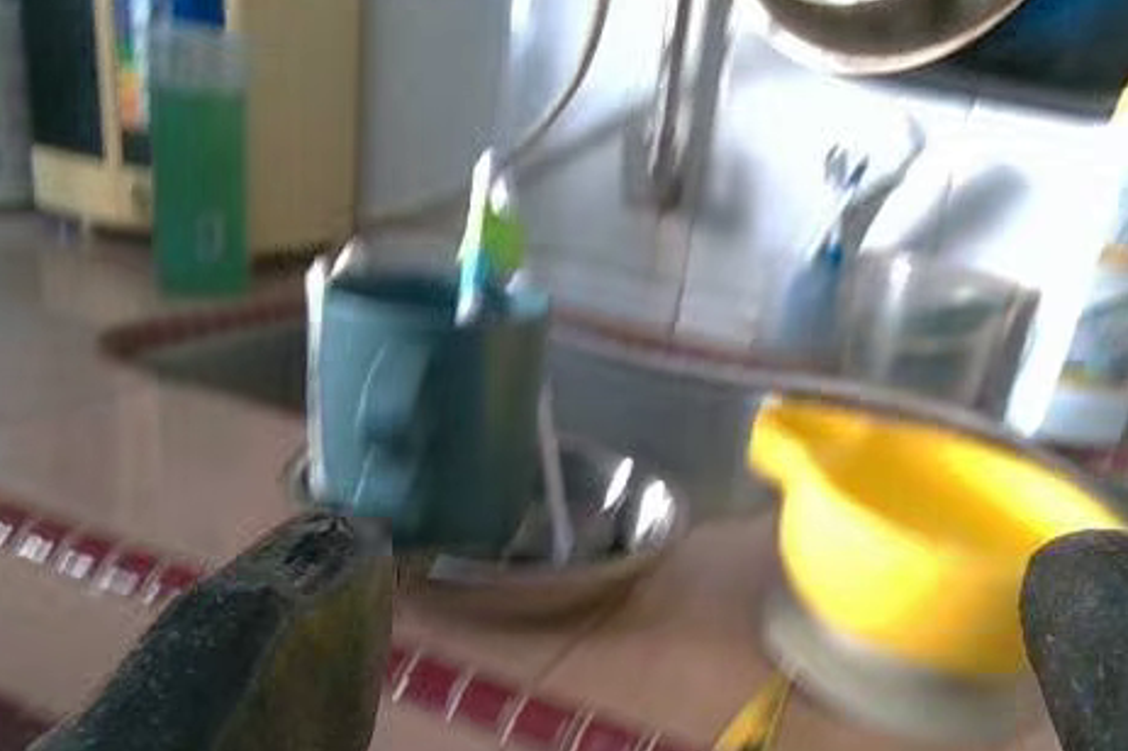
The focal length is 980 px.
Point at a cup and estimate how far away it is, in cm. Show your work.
Location: (422, 401)
Edges: (307, 404), (533, 418)
Size in pixels = √((533 − 307)² + (418 − 404)²) = 226 px
Physical size ≈ 7.4 cm
Distance = focal length × physical size ÷ size in pixels = 980 × 7.4 ÷ 226 = 32.1 cm
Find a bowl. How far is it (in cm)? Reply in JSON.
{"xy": [922, 554], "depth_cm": 27.3}
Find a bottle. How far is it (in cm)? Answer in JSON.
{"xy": [1095, 376], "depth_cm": 63.4}
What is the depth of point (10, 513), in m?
0.35
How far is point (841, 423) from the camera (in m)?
0.36
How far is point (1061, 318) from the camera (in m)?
0.63
